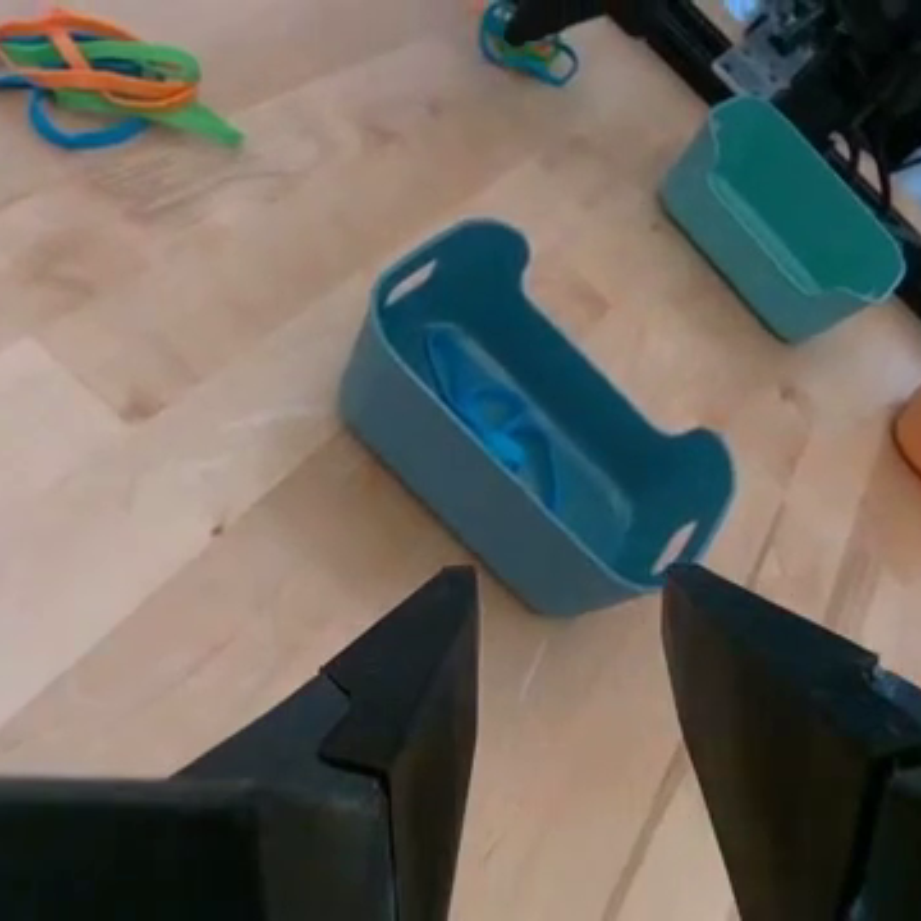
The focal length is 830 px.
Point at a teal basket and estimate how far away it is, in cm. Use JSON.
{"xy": [735, 218], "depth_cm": 49.8}
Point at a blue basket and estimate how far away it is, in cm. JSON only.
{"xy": [561, 484], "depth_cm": 36.8}
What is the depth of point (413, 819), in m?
0.07
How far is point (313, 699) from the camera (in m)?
0.07
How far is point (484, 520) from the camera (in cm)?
30.5
